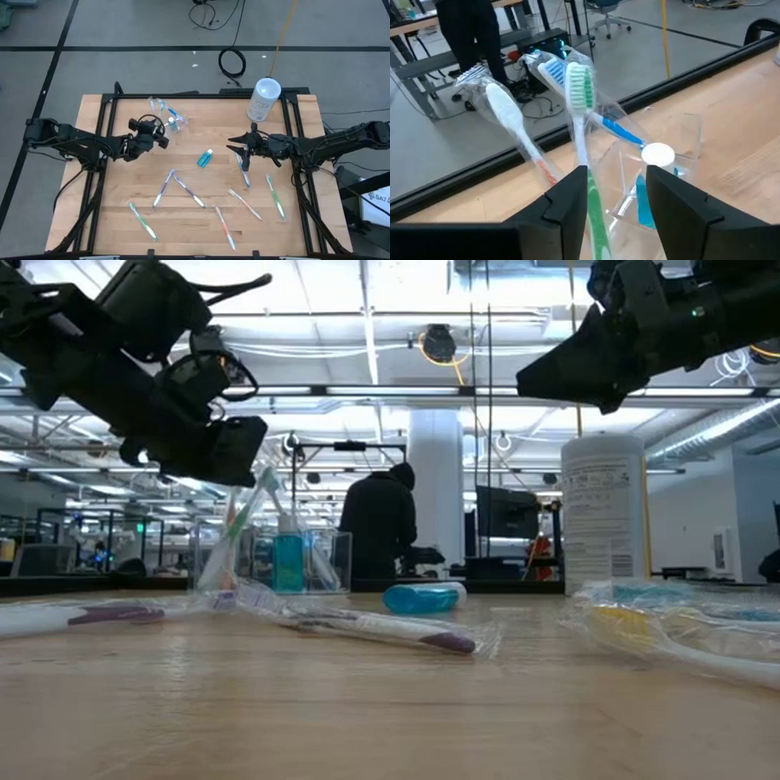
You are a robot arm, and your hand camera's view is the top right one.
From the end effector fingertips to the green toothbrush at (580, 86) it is 55 mm.
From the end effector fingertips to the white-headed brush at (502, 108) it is 74 mm.
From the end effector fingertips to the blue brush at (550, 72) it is 71 mm.
